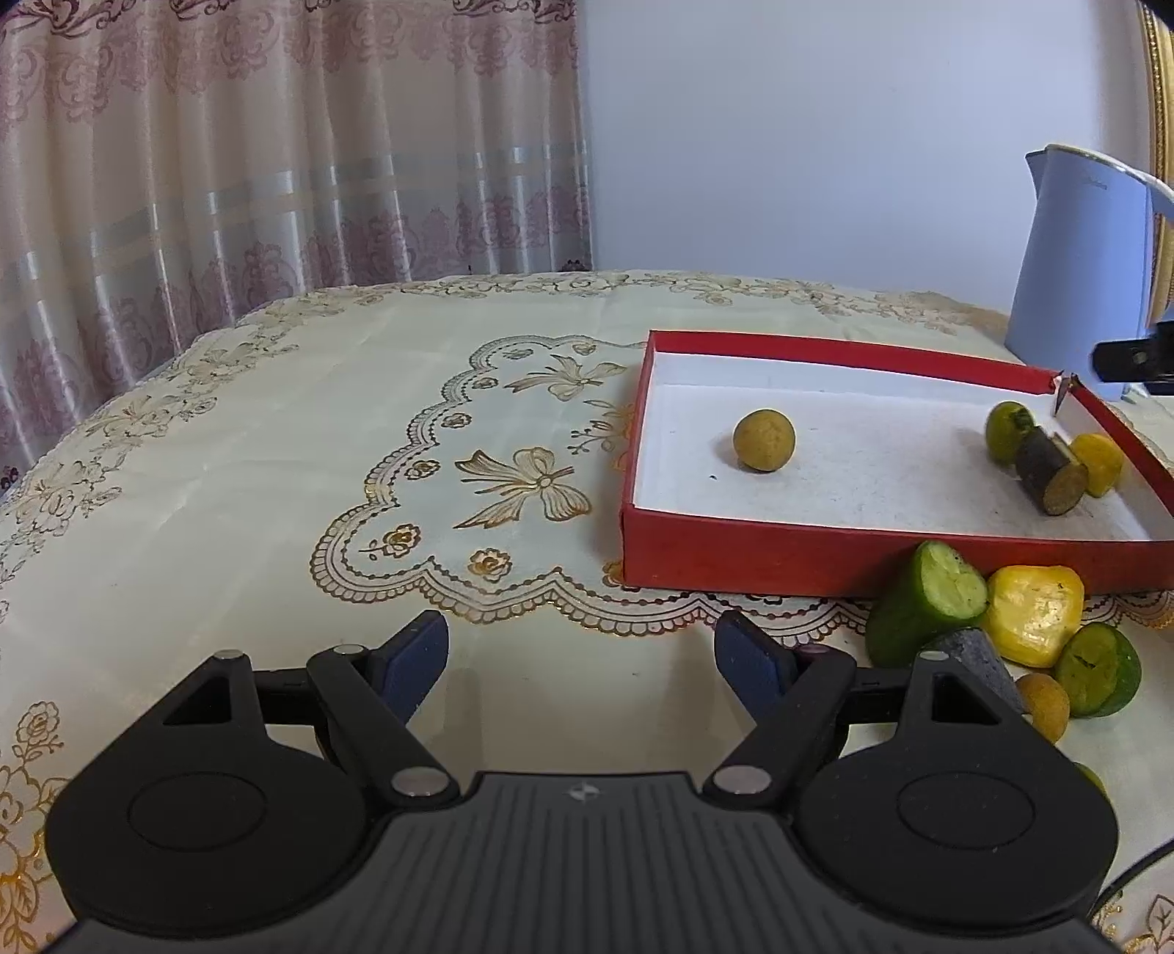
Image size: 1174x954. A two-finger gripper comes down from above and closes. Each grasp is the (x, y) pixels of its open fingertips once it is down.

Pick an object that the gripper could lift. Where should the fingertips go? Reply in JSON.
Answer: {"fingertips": [[688, 460], [824, 454]]}

